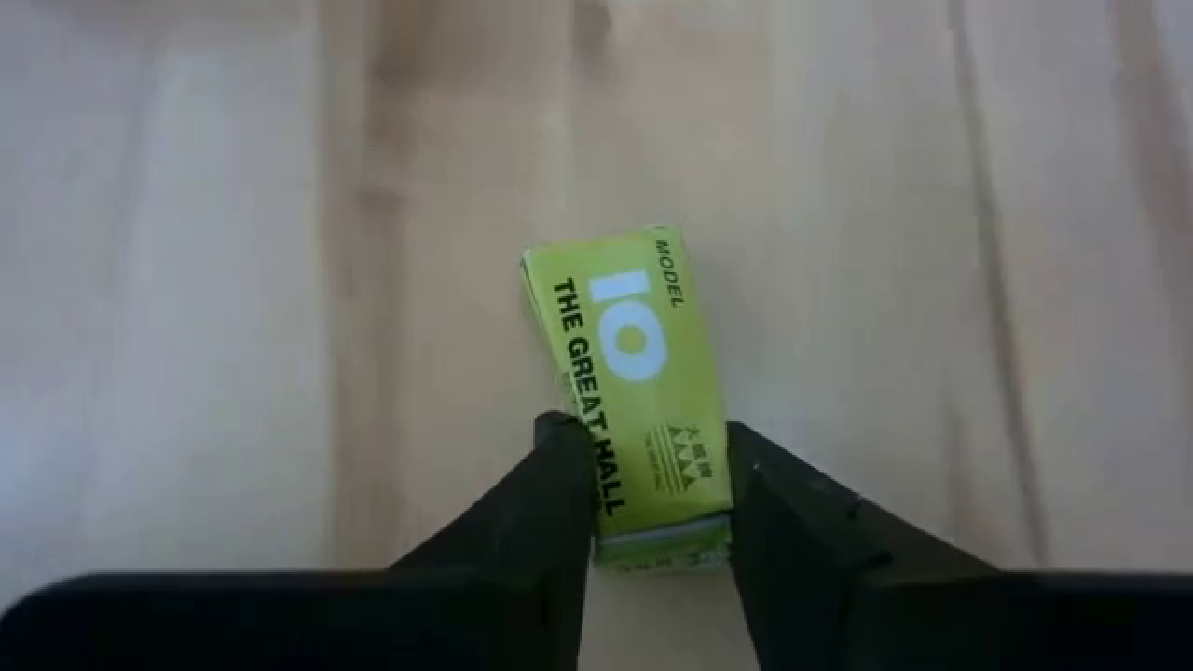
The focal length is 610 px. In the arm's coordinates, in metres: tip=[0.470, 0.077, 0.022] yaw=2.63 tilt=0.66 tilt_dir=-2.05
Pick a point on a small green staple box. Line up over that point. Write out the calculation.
Small green staple box: pixel (630, 403)
Going straight down, the gripper lands at: (657, 447)
Gap right in the image ≈ -0.006 m
Gap up in the image ≈ 0.006 m
Image right, in the arm's axes = (cos(yaw), sin(yaw)) = (cos(2.63), sin(2.63)) = (-0.872, 0.490)
Image up, in the arm's axes = (-sin(yaw), cos(yaw)) = (-0.490, -0.872)
Move = gap right × image right + gap up × image up = -0.006 × (-0.872, 0.490) + 0.006 × (-0.490, -0.872) = (0.002, -0.008) m
New position = tip + move = (0.470, 0.077) + (0.002, -0.008) = (0.472, 0.069) m
Distance to move = √(0.002² + (-0.008)²) = 0.008 m
Lined up already (within 0.02 m)? 0.008 < 0.02, so yes
